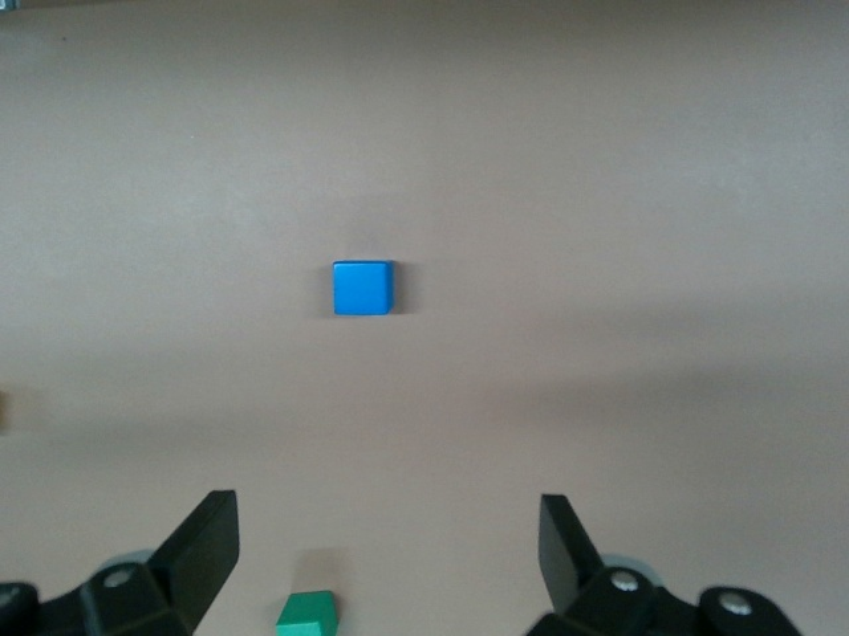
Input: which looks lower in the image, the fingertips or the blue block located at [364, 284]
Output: the fingertips
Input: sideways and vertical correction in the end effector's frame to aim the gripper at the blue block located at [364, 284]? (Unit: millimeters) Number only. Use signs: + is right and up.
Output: -44, 57
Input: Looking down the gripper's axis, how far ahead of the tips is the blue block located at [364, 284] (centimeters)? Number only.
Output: 31.0
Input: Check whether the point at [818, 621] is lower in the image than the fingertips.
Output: yes
